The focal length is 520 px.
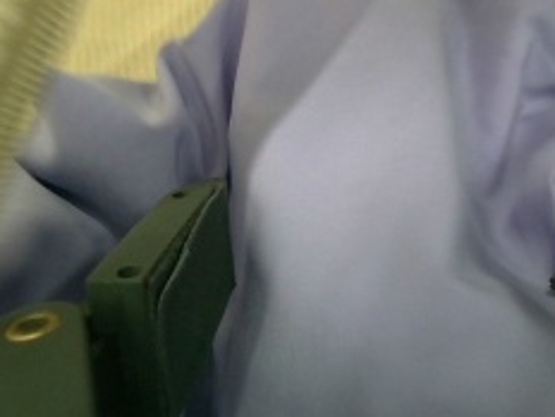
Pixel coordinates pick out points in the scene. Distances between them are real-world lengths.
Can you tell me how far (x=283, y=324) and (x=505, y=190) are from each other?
7.1cm

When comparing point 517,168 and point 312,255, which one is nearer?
point 312,255

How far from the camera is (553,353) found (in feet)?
0.325

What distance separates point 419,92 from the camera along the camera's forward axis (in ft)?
0.438

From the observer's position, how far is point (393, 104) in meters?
0.132

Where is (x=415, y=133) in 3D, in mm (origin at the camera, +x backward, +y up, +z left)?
(-128, 19, -35)

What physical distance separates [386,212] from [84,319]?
0.070 metres

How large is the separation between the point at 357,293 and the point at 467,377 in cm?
2.7

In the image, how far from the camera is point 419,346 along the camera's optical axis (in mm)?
103

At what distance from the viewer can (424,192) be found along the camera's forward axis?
0.394ft

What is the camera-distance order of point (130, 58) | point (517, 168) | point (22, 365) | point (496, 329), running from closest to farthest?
1. point (22, 365)
2. point (496, 329)
3. point (517, 168)
4. point (130, 58)

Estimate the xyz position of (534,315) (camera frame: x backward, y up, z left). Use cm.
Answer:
(-10.4, -2.3, -5.4)

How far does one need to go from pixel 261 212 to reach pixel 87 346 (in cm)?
5.6

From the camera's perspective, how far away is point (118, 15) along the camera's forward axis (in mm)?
207

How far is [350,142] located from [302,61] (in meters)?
0.031

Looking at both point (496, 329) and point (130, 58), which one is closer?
point (496, 329)

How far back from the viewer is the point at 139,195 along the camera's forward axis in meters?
0.149

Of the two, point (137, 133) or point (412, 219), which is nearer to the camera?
point (412, 219)

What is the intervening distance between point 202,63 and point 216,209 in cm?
7.7

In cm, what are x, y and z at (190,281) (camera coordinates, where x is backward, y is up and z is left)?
(-8.1, -1.1, 1.3)

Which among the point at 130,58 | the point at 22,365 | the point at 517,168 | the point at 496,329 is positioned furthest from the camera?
the point at 130,58

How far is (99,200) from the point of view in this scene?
0.151m

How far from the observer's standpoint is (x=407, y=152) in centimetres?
12.5
